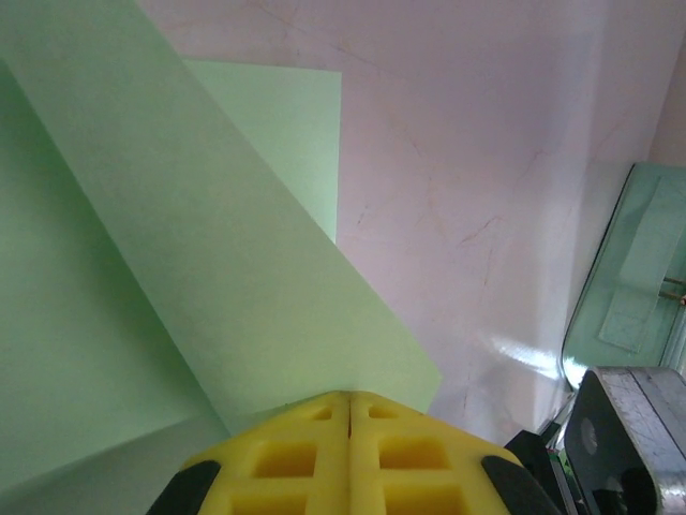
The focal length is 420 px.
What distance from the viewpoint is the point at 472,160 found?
17.8 cm

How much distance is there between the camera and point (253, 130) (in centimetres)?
9.5

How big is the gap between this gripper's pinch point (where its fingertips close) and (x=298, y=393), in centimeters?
1.3

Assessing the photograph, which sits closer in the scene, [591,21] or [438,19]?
[438,19]

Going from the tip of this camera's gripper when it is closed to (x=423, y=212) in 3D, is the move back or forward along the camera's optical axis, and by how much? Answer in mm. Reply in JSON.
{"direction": "forward", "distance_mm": 65}

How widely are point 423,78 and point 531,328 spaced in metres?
0.240

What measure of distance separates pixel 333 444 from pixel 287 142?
0.228 ft

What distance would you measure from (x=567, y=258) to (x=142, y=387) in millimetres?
340

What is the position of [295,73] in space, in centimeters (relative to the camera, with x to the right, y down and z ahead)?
(-1.1, -4.4, 10.0)

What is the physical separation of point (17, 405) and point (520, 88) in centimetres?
21.3

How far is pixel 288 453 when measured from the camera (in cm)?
7.3

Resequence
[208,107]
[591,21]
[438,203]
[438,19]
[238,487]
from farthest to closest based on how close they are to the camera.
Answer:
1. [591,21]
2. [438,203]
3. [438,19]
4. [208,107]
5. [238,487]

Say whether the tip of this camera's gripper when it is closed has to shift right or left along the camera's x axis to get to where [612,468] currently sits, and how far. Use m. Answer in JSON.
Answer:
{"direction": "right", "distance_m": 0.072}

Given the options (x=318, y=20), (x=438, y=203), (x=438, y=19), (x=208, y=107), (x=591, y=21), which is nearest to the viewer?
(x=208, y=107)

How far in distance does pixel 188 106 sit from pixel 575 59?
0.246 m

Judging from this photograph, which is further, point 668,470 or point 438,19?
point 438,19

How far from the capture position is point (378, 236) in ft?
0.464

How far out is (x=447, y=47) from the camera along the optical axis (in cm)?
14.4

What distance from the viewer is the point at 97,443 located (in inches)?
3.40

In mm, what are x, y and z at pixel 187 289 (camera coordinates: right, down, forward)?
(-31, 6, 84)

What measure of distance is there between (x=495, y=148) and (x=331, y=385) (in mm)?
143

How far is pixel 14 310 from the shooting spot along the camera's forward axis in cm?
7.0

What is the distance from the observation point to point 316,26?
0.101 metres

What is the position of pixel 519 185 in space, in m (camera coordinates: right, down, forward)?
(0.094, -0.038, 0.224)

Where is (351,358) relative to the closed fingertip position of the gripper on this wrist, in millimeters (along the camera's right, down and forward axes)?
(0, -11, 5)

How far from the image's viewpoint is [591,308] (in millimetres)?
409

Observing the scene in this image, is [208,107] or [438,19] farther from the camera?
[438,19]
